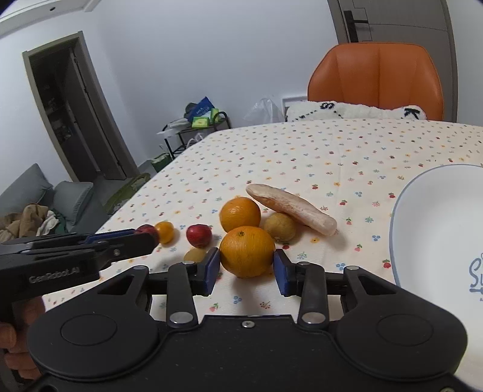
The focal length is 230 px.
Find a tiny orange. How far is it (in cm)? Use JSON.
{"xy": [164, 231], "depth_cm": 23.1}
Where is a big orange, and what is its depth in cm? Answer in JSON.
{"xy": [247, 251], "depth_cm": 13.8}
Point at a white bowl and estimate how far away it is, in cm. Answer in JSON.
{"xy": [423, 217], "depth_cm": 14.1}
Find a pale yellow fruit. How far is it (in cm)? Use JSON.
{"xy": [195, 255], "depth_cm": 18.3}
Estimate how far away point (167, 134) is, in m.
1.916
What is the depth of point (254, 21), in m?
1.262
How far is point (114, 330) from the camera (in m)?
0.044
